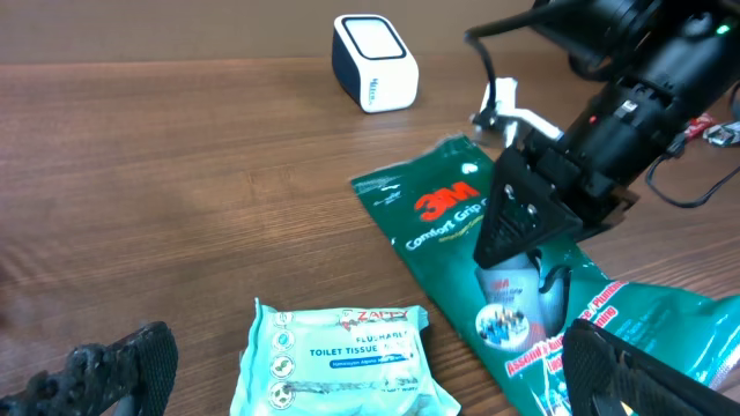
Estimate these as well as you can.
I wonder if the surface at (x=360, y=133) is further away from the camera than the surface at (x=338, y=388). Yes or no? Yes
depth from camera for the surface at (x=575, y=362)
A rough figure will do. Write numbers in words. Nine centimetres
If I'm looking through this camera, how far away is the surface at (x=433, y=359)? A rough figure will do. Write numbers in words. Twenty-six centimetres
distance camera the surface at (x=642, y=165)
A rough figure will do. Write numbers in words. Twenty-four centimetres
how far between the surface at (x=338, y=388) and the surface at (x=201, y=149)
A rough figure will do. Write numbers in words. Thirty centimetres
